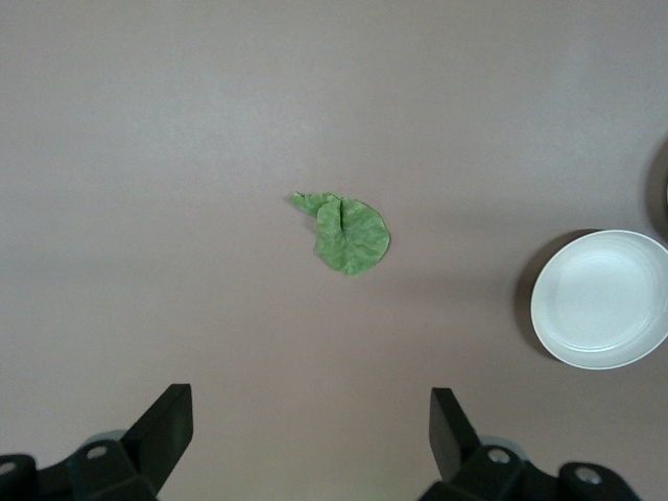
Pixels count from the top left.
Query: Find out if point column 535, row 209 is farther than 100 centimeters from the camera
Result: no
